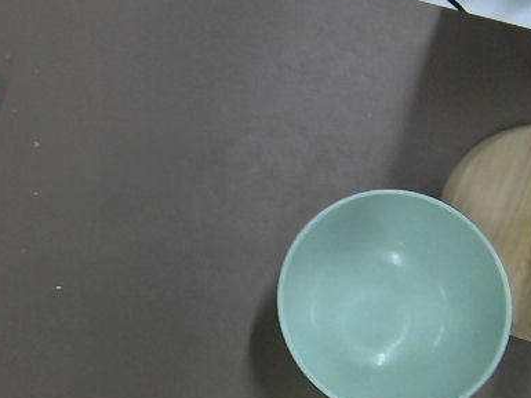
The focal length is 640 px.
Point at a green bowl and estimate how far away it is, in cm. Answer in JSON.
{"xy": [395, 292], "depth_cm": 41.2}
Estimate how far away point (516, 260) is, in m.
0.418
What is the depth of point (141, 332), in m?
0.418
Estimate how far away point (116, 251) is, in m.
0.427
